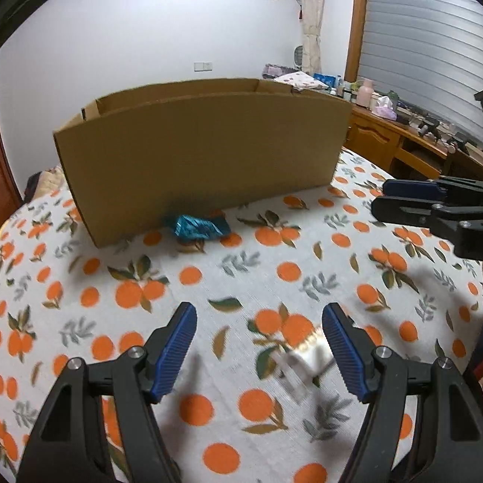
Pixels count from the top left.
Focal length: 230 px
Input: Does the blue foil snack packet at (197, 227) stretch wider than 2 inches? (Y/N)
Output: N.
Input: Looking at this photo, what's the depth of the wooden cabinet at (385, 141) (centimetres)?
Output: 112.1 centimetres.
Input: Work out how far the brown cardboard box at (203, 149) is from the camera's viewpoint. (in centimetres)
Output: About 17.8 centimetres.
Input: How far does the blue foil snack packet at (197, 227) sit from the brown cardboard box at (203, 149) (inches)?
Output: Around 2.7 inches.
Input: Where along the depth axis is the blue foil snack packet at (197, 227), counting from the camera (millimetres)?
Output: That's 195 millimetres.
